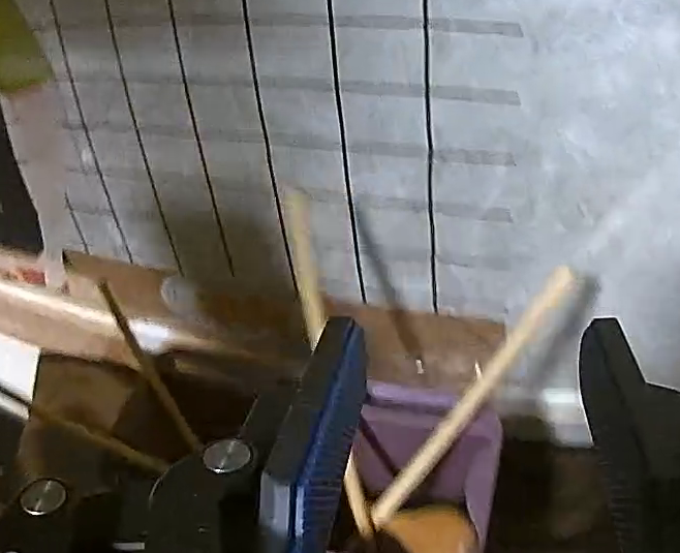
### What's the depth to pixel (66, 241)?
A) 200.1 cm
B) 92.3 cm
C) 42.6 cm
C

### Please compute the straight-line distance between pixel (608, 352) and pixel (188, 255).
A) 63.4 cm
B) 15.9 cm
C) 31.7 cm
C

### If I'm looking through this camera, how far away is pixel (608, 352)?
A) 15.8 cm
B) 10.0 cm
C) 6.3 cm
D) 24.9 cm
B

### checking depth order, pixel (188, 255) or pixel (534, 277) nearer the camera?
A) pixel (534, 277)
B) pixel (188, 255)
A

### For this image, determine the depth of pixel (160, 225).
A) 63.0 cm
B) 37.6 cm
B

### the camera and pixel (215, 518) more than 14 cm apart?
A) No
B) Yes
A

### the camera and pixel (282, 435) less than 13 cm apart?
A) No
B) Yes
B

